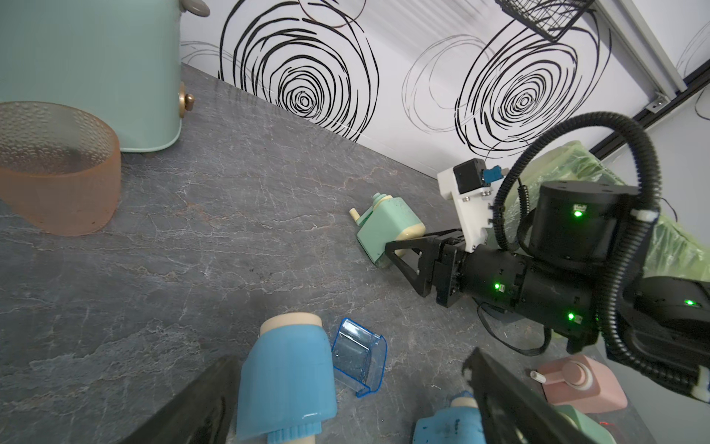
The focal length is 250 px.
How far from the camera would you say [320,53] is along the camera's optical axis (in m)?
0.471

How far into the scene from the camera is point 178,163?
0.307m

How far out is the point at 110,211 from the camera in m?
0.227

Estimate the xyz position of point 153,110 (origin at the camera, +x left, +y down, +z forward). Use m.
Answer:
(0.203, -0.109, 0.252)

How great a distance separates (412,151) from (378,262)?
38.6 centimetres

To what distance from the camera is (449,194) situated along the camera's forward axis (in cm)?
27.9

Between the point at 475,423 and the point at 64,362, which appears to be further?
the point at 475,423

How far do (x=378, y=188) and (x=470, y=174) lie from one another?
0.818ft

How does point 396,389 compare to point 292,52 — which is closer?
point 396,389

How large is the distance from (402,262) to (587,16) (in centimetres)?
57.8

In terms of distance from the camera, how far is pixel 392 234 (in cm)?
33.6

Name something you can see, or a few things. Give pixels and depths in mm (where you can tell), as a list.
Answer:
- blue sharpener [286, 369]: 162 mm
- clear blue tray [358, 356]

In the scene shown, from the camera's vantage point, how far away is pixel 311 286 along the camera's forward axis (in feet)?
0.983

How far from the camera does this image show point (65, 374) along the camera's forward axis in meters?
0.169

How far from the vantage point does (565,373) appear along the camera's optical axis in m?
0.366

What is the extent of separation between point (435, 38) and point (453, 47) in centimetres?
4.4

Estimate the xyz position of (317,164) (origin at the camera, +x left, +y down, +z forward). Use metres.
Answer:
(0.064, -0.100, 0.446)

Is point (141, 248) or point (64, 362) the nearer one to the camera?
point (64, 362)
